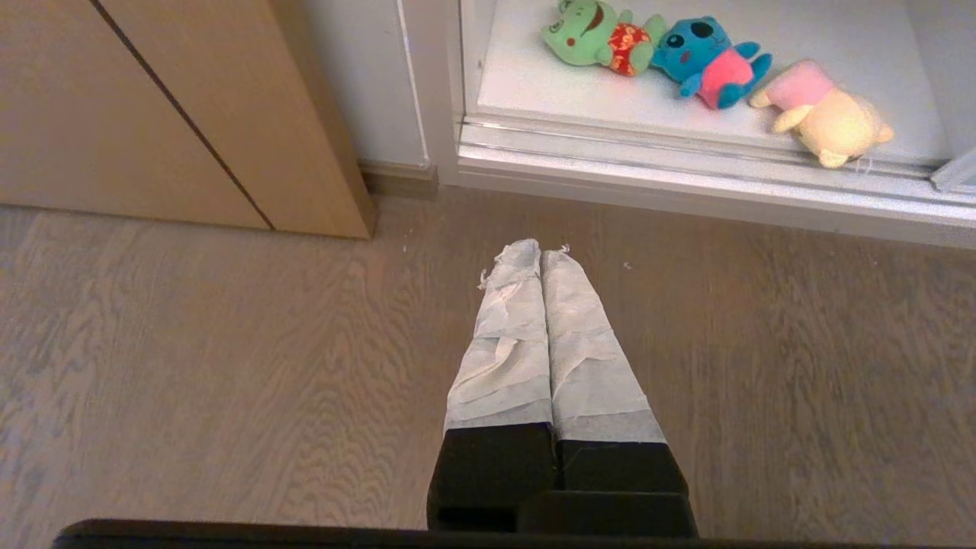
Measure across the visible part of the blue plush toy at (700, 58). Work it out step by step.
True size ≈ 17.1 cm
Endpoints: (663, 36), (752, 89)
Size in the image = √((752 - 663)² + (89 - 36)²) = 104 px
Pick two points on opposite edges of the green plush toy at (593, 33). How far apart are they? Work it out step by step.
True size ≈ 17.5 cm
Endpoints: (552, 24), (653, 48)
Size in the image = √((653 - 552)² + (48 - 24)²) = 104 px
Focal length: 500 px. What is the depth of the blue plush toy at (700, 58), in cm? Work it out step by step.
Depth = focal length · true size / size in the image = 500 · 17.1 / 104 = 82.2 cm
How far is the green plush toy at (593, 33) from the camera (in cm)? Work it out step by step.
Depth = focal length · true size / size in the image = 500 · 17.5 / 104 = 84.1 cm
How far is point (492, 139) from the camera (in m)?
0.836
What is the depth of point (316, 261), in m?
0.819
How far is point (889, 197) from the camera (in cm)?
79.9
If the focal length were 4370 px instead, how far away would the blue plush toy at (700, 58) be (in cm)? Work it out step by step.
Depth = focal length · true size / size in the image = 4370 · 17.1 / 104 = 718.5 cm
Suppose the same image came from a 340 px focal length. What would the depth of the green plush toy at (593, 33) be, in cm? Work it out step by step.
Depth = focal length · true size / size in the image = 340 · 17.5 / 104 = 57.2 cm
